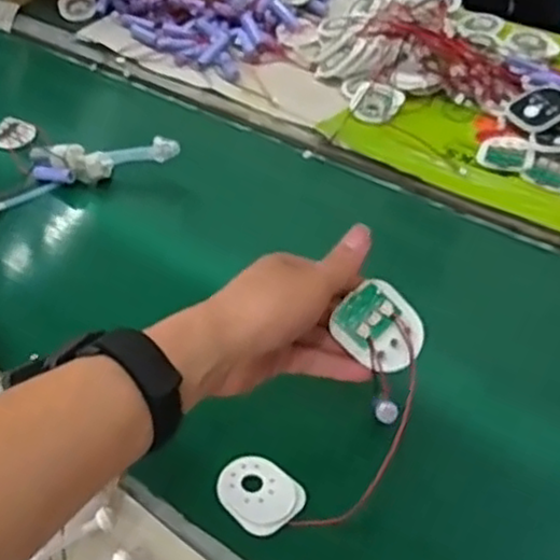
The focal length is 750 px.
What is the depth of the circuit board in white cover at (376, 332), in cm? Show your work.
Edges: (342, 300), (409, 366)
Real size: about 6.1 cm
Size in pixels = sqrt((409 - 342)^2 + (366 - 300)^2) = 94 px
Distance = focal length * real size / size in pixels = 750 * 6.1 / 94 = 48.7 cm
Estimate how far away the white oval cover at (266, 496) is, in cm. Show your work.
Edges: (227, 463), (288, 524)
Real size: about 5.8 cm
Size in pixels = sqrt((288 - 227)^2 + (524 - 463)^2) = 86 px
Distance = focal length * real size / size in pixels = 750 * 5.8 / 86 = 50.6 cm
